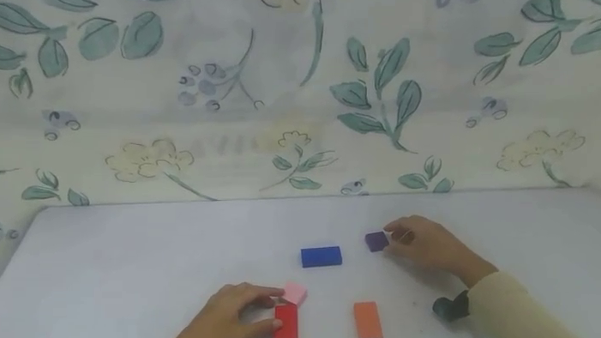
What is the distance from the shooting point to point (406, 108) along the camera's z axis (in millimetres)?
621

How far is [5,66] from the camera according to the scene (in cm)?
53.6

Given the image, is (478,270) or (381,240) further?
(381,240)

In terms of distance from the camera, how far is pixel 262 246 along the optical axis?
0.640 meters

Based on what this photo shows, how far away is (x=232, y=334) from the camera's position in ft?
1.532

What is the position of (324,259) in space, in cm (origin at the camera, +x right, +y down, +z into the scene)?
(3.6, 15.1, 61.0)

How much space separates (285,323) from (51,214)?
45.4cm

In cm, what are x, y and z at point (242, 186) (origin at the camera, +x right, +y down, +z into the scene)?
(-9.9, 3.3, 70.7)

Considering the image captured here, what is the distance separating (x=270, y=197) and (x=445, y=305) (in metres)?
0.348

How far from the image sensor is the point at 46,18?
503mm

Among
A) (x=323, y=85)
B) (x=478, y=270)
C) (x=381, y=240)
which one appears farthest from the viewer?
(x=381, y=240)

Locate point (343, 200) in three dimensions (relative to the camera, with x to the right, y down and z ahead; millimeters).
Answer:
(77, 63, 731)

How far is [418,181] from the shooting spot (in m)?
0.716

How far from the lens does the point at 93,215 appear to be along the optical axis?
0.697 metres

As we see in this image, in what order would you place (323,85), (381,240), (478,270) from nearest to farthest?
(478,270) → (323,85) → (381,240)

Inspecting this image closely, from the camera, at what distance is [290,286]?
0.575 metres

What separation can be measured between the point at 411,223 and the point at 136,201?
0.459m

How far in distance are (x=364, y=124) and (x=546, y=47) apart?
256 millimetres

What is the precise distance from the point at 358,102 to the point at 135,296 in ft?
1.447

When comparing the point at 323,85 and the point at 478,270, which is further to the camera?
the point at 323,85

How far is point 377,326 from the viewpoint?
522 millimetres

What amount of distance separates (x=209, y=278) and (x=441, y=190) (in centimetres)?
42.8
